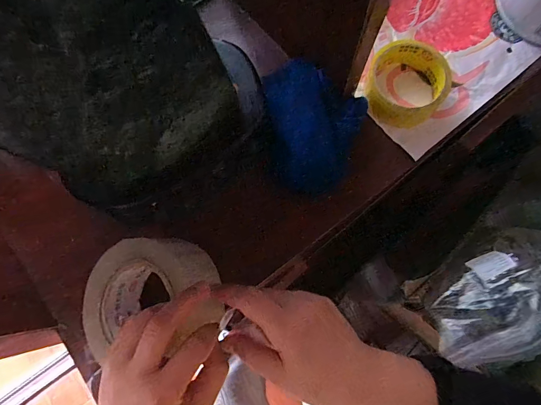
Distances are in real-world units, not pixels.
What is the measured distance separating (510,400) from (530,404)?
0.015 meters

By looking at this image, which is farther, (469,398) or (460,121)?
(460,121)

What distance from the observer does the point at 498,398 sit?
1.033 feet

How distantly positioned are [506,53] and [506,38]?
0.064ft

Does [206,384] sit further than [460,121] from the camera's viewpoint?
No

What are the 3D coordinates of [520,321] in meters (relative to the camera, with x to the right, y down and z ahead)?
(0.245, 0.117, 0.336)

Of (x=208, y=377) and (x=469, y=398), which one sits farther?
(x=469, y=398)

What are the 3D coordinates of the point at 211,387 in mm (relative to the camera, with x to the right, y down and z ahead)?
(-48, 151, 290)

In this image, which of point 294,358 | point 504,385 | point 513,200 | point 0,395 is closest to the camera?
point 294,358

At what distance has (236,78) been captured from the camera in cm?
34.5

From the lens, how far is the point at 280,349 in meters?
0.268

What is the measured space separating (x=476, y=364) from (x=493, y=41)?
1.188 feet

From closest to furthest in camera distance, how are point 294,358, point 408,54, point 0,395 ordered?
point 294,358
point 408,54
point 0,395

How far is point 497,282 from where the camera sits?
0.376 meters

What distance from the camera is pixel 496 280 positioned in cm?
38.1

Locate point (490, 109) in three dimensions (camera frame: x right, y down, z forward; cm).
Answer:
(26.5, -11.2, 41.4)

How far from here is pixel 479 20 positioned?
42.1 cm

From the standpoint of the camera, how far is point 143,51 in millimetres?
307

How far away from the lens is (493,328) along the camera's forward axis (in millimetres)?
348

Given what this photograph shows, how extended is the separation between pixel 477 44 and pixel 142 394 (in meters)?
0.493

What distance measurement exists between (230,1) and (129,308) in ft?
1.249

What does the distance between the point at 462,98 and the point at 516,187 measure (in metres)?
0.157

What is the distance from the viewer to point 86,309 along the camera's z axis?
33.6cm
